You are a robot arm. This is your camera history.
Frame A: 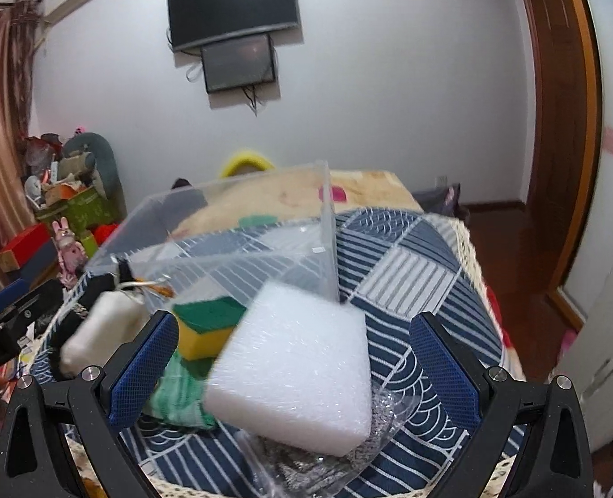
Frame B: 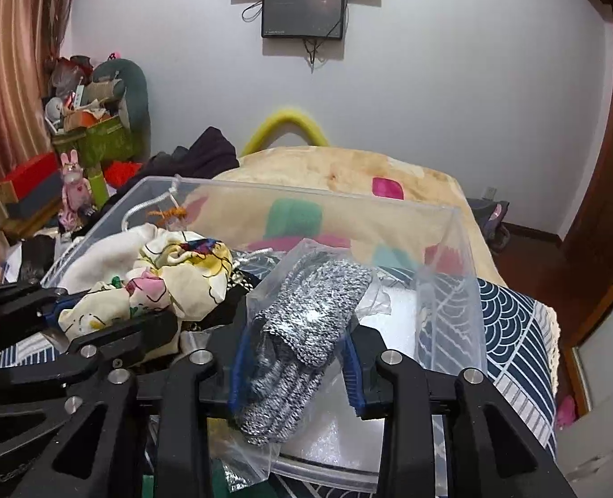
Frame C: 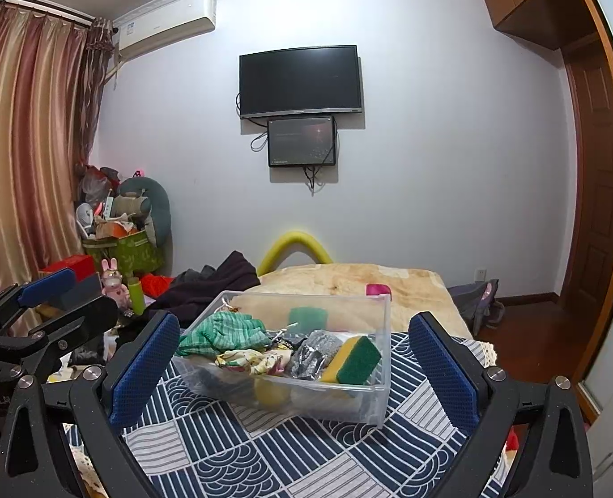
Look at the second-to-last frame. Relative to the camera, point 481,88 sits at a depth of 108.2 centimetres.
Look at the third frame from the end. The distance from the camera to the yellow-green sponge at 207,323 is 17.8 centimetres.
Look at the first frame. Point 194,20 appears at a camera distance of 104.8 centimetres.
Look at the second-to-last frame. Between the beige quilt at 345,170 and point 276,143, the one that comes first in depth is the beige quilt at 345,170.
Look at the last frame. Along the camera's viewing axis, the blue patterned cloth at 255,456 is 22.7 centimetres out.
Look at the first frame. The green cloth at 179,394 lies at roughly 16.7 centimetres from the camera.
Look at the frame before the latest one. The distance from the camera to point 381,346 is 8.9 centimetres.
